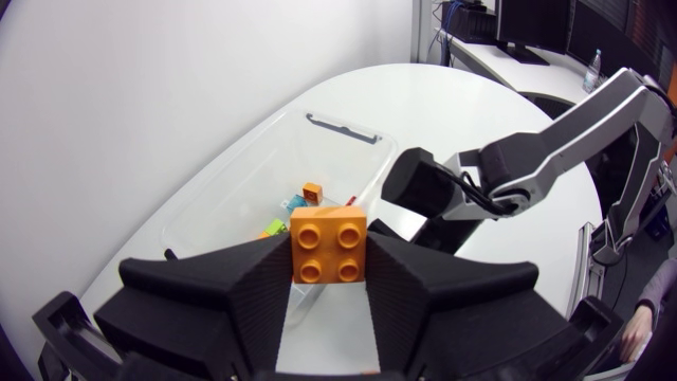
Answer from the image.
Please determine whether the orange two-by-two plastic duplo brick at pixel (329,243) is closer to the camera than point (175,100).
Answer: Yes.
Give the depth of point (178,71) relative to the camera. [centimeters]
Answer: 41.6 cm.
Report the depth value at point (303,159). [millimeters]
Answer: 415 mm.
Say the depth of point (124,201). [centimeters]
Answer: 41.4 cm.
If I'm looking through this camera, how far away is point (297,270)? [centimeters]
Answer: 8.9 cm.
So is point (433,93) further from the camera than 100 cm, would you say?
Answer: No.
